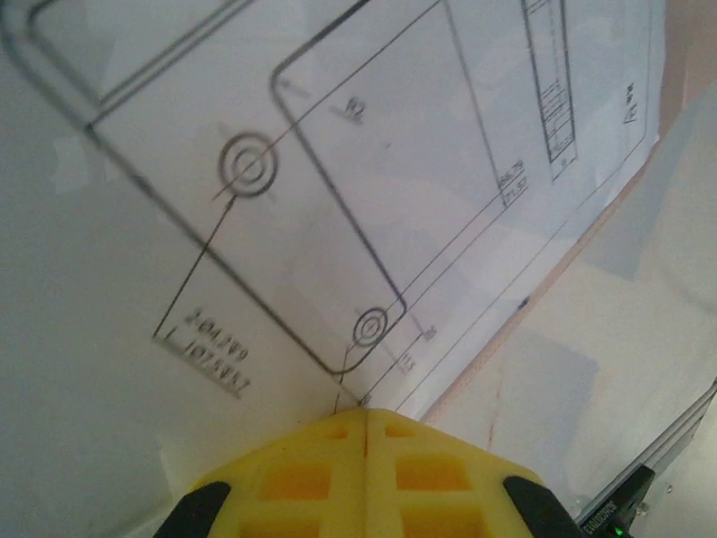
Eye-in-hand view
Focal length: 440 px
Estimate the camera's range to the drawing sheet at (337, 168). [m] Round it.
about 0.06 m
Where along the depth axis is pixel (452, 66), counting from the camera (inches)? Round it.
about 3 in
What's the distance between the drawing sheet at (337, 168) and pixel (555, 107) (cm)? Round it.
about 6 cm
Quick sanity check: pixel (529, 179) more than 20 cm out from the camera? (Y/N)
N
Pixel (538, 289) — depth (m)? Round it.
about 0.12 m
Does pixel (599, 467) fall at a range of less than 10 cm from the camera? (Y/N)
N
